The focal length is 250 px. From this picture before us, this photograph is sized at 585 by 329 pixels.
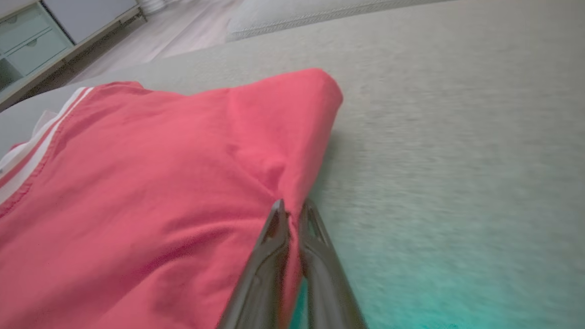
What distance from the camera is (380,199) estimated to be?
101mm

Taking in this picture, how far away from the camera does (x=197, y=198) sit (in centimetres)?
11.0

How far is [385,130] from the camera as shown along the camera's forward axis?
0.415 feet

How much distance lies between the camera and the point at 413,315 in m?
0.07

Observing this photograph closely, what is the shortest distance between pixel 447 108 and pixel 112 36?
3.33m

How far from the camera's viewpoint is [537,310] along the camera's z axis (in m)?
0.07

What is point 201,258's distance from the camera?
0.09 m

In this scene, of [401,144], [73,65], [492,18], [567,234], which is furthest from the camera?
[73,65]

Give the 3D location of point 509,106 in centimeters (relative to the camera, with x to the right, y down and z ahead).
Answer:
(10.7, -2.9, 12.1)

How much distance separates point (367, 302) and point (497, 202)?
6.2 cm

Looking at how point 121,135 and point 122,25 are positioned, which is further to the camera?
point 122,25

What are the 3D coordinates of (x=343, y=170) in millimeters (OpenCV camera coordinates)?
(24, 3, 115)

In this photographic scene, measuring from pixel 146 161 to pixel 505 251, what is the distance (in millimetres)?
162

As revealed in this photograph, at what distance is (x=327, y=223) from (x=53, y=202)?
0.492 ft

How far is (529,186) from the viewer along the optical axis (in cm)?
9.2

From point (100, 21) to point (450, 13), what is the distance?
2.77 meters

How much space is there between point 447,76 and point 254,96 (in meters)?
0.11

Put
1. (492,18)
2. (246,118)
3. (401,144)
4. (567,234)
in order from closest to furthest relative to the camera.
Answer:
1. (567,234)
2. (401,144)
3. (246,118)
4. (492,18)

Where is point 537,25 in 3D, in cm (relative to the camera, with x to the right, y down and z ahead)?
(17.3, -9.8, 17.3)

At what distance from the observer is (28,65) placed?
156.8 cm

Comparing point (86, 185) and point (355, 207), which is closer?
point (355, 207)

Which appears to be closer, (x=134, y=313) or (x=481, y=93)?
(x=134, y=313)

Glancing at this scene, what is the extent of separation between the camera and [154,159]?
13.0 centimetres
